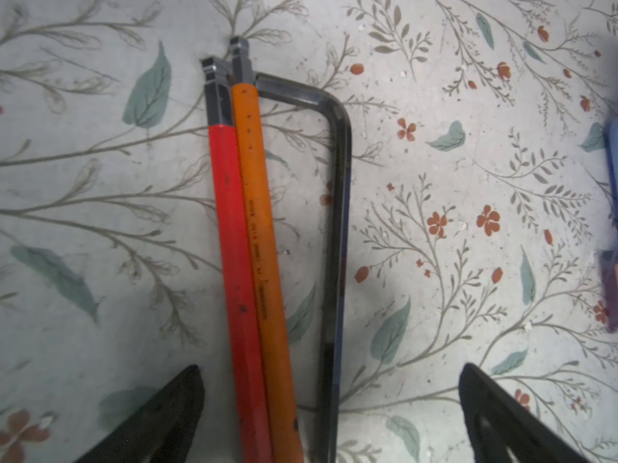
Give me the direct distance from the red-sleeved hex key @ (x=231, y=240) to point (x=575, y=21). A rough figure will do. 11 inches
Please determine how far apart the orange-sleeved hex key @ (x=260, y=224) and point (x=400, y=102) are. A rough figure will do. 4 inches
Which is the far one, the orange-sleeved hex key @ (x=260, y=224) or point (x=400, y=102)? point (x=400, y=102)
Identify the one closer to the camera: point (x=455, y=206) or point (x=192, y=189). point (x=192, y=189)
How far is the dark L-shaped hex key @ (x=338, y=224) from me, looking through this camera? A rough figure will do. 5 inches
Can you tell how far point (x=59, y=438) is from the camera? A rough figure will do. 4 inches
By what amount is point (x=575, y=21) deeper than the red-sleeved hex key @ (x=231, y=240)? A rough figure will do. 3 inches
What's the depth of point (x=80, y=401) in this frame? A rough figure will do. 4 inches
